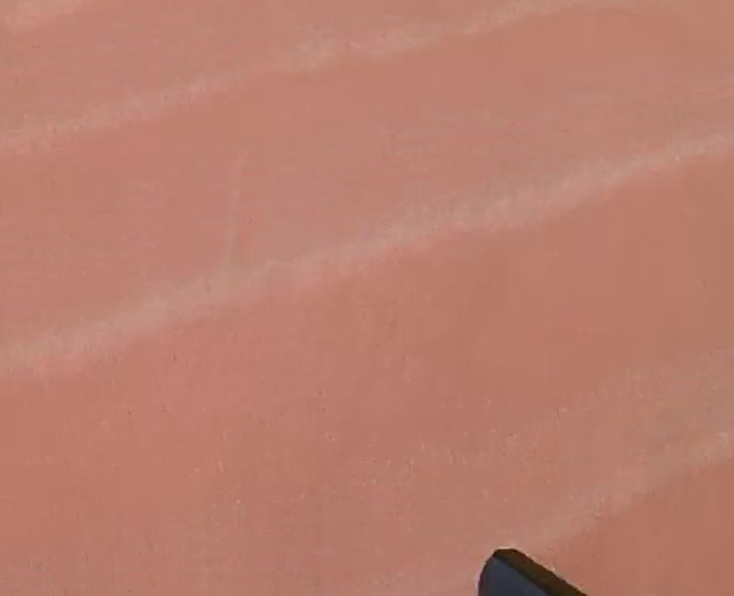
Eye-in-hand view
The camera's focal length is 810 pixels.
1. what is distance of the spot at (404, 27) to the camera
Measure in millimetres. Spell it out.
Two hundred seventy-seven millimetres
2. Under 470 millimetres from the camera, the spot at (517, 127)? Yes or no?
Yes
3. Okay, the spot at (488, 318) versus the spot at (215, 497): which one's closer to the camera?
The spot at (215, 497)
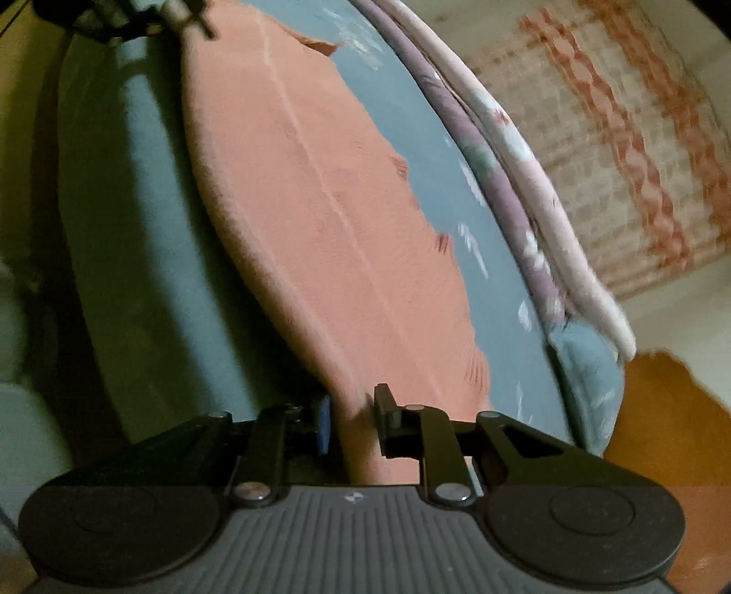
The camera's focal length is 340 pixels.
4. what is distance of the spot at (384, 64) to the camera
Measure in millimetres. Spell it out.
Seven hundred seventy-six millimetres
5. Under 80 millimetres from the camera, the spot at (211, 542)? Yes or no?
Yes
6. Okay, the spot at (575, 214) versus the spot at (163, 492): which one's closer to the camera?
The spot at (163, 492)
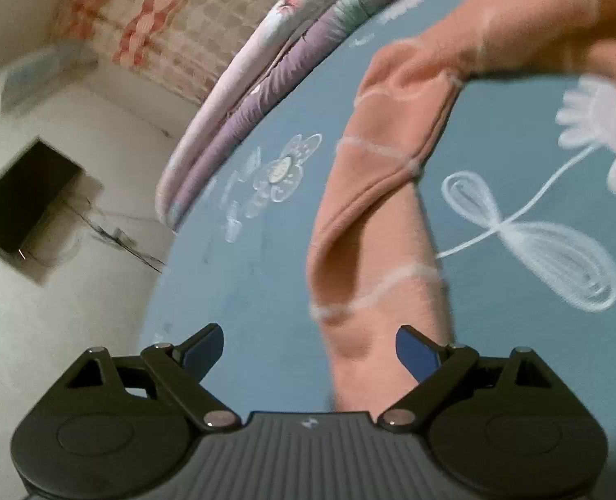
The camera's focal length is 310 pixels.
7. what is distance of the spot at (191, 105) to the camera
Measure in millimetres. Spell it out.
Two thousand one hundred seventy-eight millimetres
8. Under 200 millimetres from the camera, the spot at (271, 358)? Yes or no?
No
9. Okay, the spot at (438, 399) versus the spot at (492, 143): which one's closer to the camera?
The spot at (438, 399)
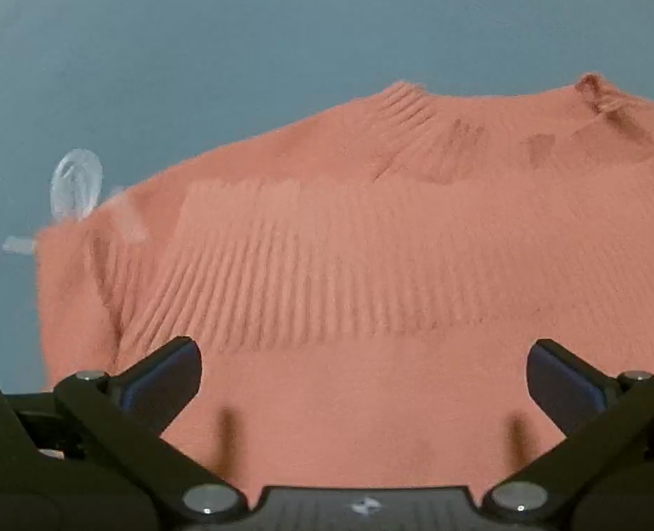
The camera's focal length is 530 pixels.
10. what is distance of the spot at (140, 25) to the camera
Measure in millimetres. Spell it out.
Three hundred twenty-two millimetres
11. Under 100 millimetres from the camera, the spot at (520, 253)? Yes or no?
No
12. Okay, the spot at (394, 498) versus the spot at (394, 71): which one's closer to the camera?
The spot at (394, 498)
